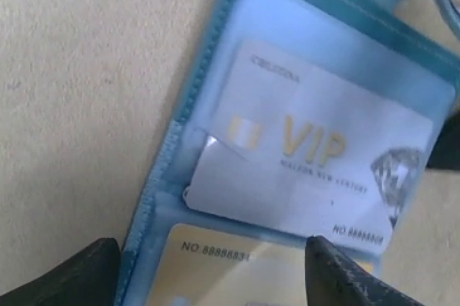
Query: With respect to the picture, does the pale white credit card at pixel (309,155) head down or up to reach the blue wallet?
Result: up
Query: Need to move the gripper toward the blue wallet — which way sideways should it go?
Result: right
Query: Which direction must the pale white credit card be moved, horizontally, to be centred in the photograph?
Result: left
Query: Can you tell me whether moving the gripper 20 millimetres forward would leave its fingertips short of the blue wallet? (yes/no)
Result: yes
